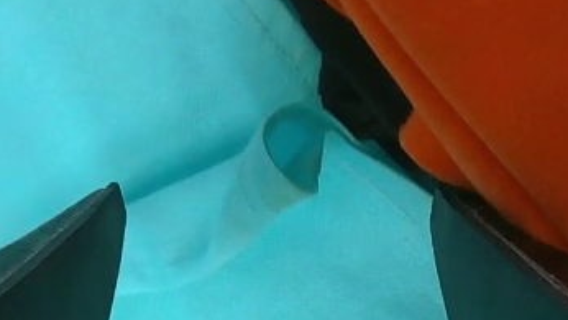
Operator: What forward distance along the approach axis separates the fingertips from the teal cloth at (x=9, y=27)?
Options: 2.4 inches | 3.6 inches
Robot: 3.6 inches
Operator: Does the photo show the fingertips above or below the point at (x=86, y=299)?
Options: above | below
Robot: above
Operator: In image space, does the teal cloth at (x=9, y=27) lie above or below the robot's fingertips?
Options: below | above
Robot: above
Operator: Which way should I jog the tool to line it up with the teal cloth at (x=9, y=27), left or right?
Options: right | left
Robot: left
